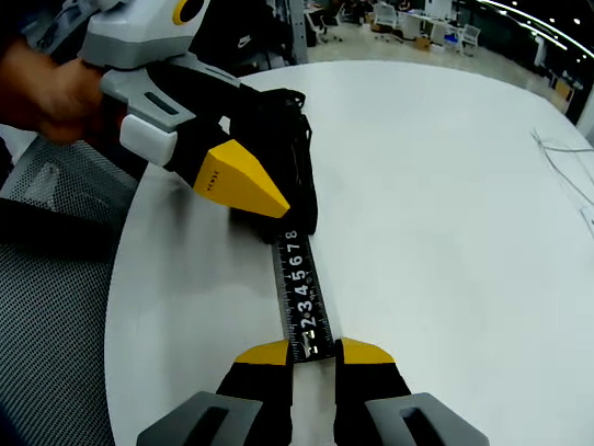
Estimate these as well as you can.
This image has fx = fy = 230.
**Quick check: width of the tape measure near (x=306, y=323)? Measure in m.**
0.022 meters.

